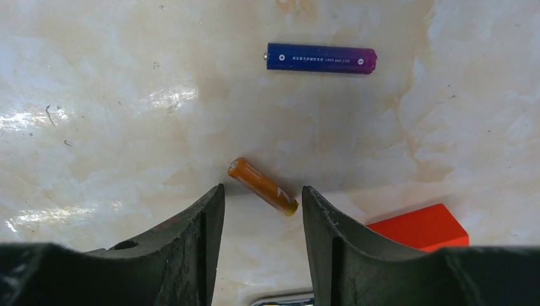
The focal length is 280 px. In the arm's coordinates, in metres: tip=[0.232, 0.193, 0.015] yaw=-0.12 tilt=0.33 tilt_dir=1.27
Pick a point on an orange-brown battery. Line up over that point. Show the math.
Orange-brown battery: at (242, 172)
Spot straight below the gripper: (262, 192)
Gap right in the image ≈ -0.010 m
Gap up in the image ≈ 0.016 m
Image right, in the arm's axes = (cos(yaw), sin(yaw)) = (cos(-0.12), sin(-0.12)) = (0.993, -0.120)
Image up, in the arm's axes = (-sin(yaw), cos(yaw)) = (0.120, 0.993)
Move = gap right * image right + gap up * image up = -0.010 * (0.993, -0.120) + 0.016 * (0.120, 0.993) = (-0.008, 0.017) m
Goal = tip + move = (0.232, 0.193) + (-0.008, 0.017) = (0.224, 0.210) m
Length of the move = sqrt((-0.008)^2 + 0.017^2) = 0.019 m
Lined up before the move (within 0.02 m)? 0.019 < 0.02, so yes
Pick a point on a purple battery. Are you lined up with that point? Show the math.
Purple battery: at (298, 57)
Spot straight below the gripper: (262, 192)
Gap right in the image ≈ 0.014 m
Gap up in the image ≈ 0.072 m
Image right, in the arm's axes = (cos(yaw), sin(yaw)) = (cos(-0.12), sin(-0.12)) = (0.993, -0.120)
Image up, in the arm's axes = (-sin(yaw), cos(yaw)) = (0.120, 0.993)
Move = gap right * image right + gap up * image up = 0.014 * (0.993, -0.120) + 0.072 * (0.120, 0.993) = (0.023, 0.070) m
Goal = tip + move = (0.232, 0.193) + (0.023, 0.070) = (0.255, 0.263) m
Length of the move = sqrt(0.023^2 + 0.070^2) = 0.074 m
Lined up (within 0.02 m)? 0.074 >= 0.02, so no
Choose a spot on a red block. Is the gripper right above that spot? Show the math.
Red block: at (426, 229)
Spot straight below the gripper: (262, 192)
Gap right in the image ≈ 0.092 m
Gap up in the image ≈ -0.020 m
Image right, in the arm's axes = (cos(yaw), sin(yaw)) = (cos(-0.12), sin(-0.12)) = (0.993, -0.120)
Image up, in the arm's axes = (-sin(yaw), cos(yaw)) = (0.120, 0.993)
Move = gap right * image right + gap up * image up = 0.092 * (0.993, -0.120) + (-0.020) * (0.120, 0.993) = (0.089, -0.031) m
Goal = tip + move = (0.232, 0.193) + (0.089, -0.031) = (0.321, 0.162) m
Length of the move = sqrt(0.089^2 + (-0.031)^2) = 0.094 m
Lined up (within 0.02 m)? 0.094 >= 0.02, so no
